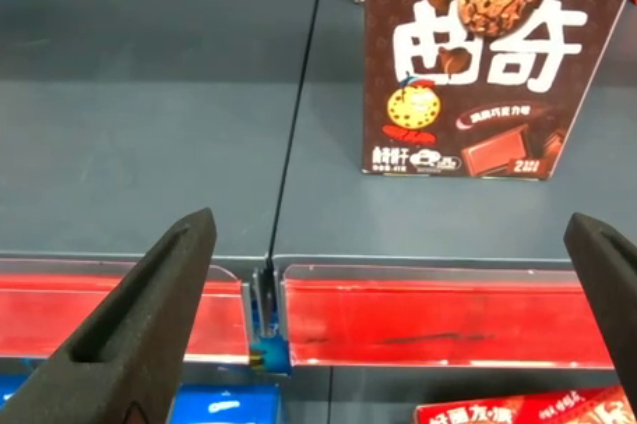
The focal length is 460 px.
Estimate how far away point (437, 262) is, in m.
0.22
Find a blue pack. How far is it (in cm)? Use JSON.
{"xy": [228, 419], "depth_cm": 48.7}
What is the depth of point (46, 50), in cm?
31.2
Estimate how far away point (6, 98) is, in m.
0.28
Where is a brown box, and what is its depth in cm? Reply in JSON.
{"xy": [482, 53], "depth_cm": 20.3}
